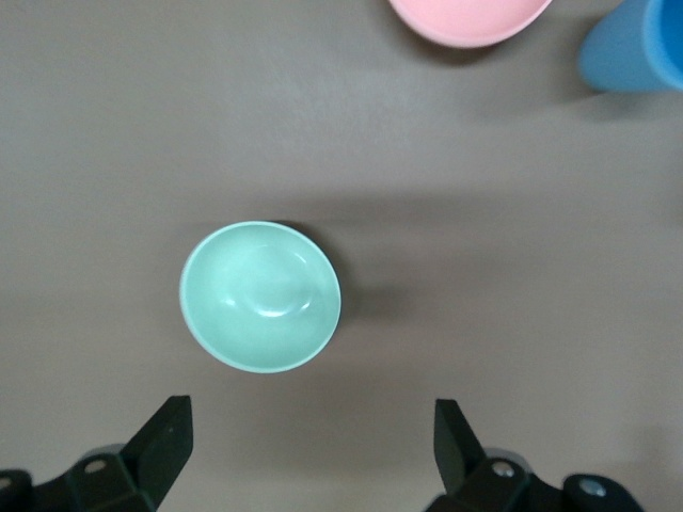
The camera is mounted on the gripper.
Along the gripper's pointing direction, the pink bowl located at (463, 24) lies ahead of the fingertips by 0.175 m.
In the tool frame, the blue cup located at (632, 52) is offset from the fingertips by 0.197 m right, 0.179 m up and 0.119 m forward.
The fingertips will meet the green bowl located at (259, 287) after a gripper-frame move of 0.067 m left, 0.005 m up and 0.232 m forward.
Depth aside, aligning with the pink bowl located at (463, 24) needs a move of 0.104 m right and 0.220 m up.
